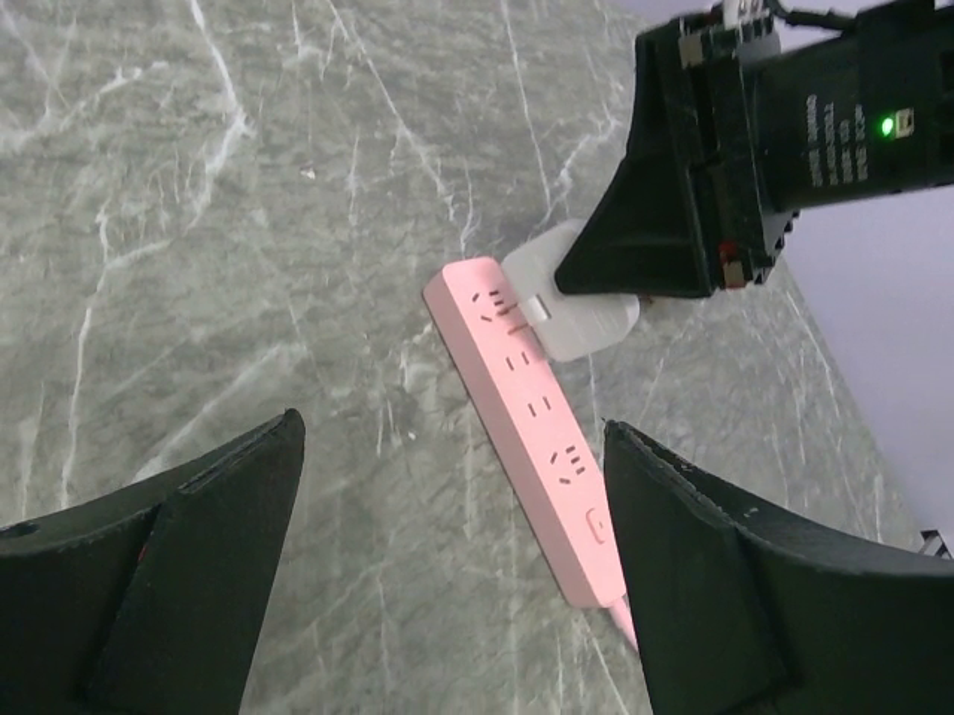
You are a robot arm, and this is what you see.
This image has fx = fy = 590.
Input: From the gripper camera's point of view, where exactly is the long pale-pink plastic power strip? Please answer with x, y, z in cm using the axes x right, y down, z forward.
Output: (3.9, 5.3, 31.1)
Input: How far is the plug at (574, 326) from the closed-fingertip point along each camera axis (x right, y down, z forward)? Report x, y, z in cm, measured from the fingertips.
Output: (5.7, -3.5, 14.9)
